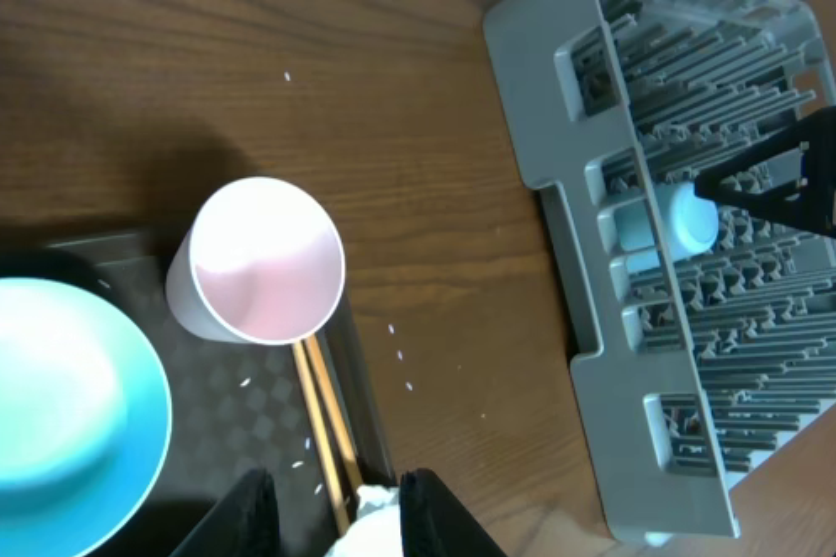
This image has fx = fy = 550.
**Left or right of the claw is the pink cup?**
left

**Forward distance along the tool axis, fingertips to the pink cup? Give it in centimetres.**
about 22 cm

